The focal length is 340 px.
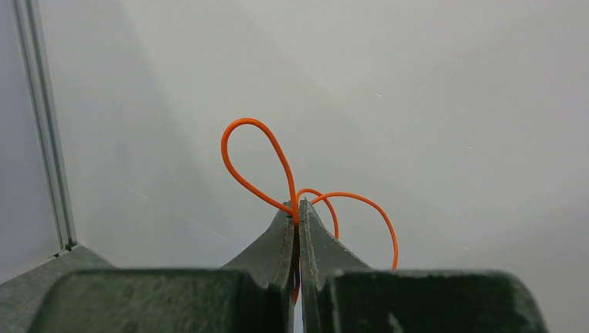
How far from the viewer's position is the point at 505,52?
1.012 feet

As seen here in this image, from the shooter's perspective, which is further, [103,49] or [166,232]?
[166,232]

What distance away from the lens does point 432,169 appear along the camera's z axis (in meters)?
0.371

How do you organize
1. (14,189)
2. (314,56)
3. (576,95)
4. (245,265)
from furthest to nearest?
(14,189), (314,56), (576,95), (245,265)

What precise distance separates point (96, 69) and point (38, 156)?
0.980 ft

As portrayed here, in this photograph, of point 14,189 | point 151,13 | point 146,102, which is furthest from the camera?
point 14,189

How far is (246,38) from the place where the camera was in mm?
446

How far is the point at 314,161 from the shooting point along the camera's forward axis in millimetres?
446

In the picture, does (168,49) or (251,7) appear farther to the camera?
(168,49)

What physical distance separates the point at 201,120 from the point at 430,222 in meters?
0.363

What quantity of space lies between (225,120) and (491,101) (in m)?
0.348

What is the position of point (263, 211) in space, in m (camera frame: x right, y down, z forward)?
(-0.047, 0.069, 0.516)

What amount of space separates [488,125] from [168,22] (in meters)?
0.453

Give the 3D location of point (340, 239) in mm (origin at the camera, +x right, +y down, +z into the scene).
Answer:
(64, 101, 460)

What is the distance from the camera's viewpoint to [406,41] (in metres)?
0.349

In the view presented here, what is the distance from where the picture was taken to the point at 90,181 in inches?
29.61

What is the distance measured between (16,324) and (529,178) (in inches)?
34.23

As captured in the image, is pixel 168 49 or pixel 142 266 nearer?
pixel 168 49

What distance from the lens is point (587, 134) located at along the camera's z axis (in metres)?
0.292

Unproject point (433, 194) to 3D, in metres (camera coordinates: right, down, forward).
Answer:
(0.159, 0.032, 0.377)

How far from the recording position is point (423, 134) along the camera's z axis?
36.6cm

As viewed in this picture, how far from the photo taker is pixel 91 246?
0.839 meters

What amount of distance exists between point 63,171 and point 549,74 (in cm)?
93.0
